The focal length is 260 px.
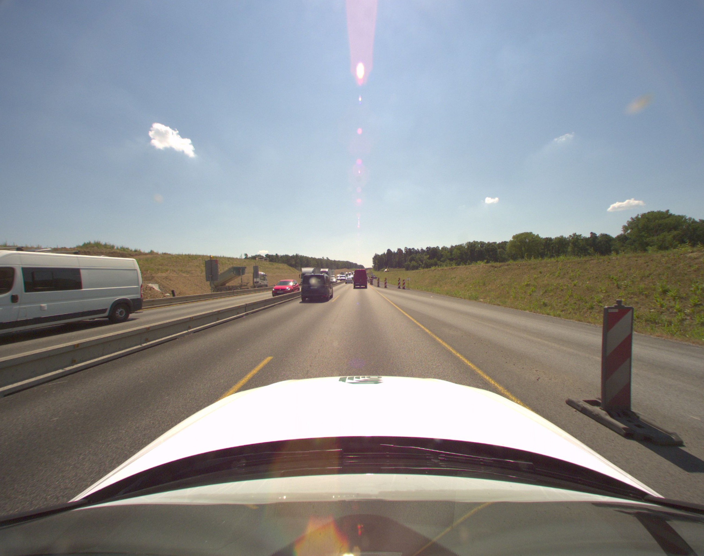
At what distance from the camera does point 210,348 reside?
5.96 meters

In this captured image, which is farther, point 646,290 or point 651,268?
point 651,268

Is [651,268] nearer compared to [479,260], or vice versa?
[651,268]

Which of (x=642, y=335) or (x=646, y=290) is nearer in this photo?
(x=642, y=335)

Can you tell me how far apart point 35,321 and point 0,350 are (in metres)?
1.44

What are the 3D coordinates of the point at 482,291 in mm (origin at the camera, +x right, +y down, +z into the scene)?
(10591, 1272, 22173)

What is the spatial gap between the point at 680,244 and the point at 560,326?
11327 mm

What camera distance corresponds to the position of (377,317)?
9.92 metres

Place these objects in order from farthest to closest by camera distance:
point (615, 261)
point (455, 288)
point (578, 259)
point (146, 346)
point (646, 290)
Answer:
point (455, 288) → point (578, 259) → point (615, 261) → point (646, 290) → point (146, 346)

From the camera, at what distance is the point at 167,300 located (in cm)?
1637

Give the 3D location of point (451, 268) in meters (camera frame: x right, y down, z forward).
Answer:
(14.02, -1.20, 39.03)

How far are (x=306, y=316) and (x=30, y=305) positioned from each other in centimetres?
768

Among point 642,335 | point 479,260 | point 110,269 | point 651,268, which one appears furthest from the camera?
point 479,260

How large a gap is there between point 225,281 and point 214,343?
44010 mm

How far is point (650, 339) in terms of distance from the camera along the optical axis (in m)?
6.17

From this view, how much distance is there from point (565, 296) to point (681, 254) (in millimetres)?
4443

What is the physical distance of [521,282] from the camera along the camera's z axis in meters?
18.9

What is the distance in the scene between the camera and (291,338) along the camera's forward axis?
6.64 meters

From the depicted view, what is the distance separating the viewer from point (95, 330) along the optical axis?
8.60m

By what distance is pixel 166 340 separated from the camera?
21.3 feet

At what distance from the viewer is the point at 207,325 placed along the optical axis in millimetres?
8276

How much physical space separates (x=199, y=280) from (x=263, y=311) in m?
61.0

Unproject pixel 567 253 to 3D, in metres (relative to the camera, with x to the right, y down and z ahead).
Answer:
(14.80, -1.61, 18.48)
